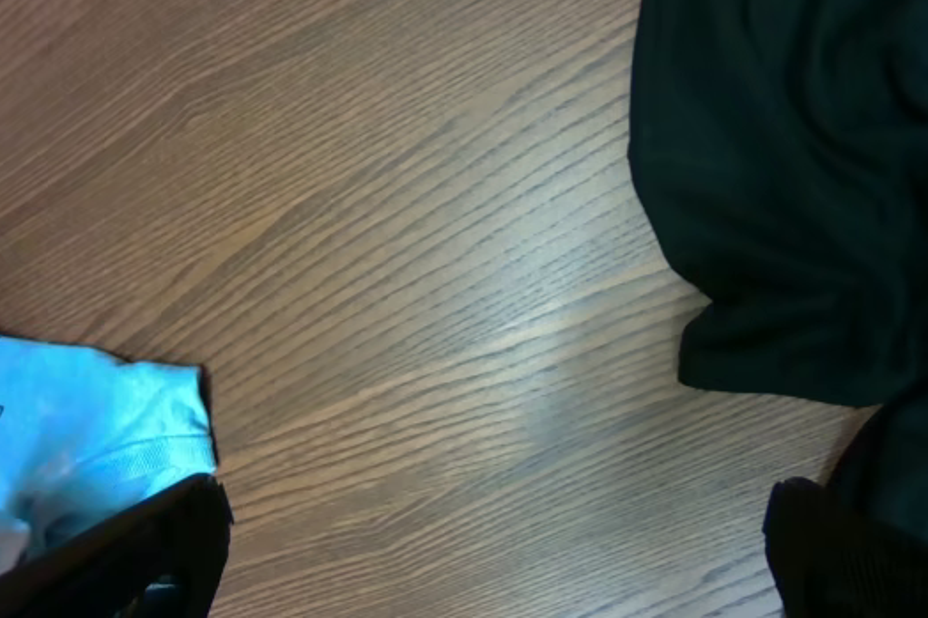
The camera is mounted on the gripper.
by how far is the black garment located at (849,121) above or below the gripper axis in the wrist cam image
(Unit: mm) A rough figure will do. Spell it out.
up: thirty-five millimetres
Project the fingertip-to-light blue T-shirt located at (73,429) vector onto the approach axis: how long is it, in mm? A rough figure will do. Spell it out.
two hundred forty-one millimetres
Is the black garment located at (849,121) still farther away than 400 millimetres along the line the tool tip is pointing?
no
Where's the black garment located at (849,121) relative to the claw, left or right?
right
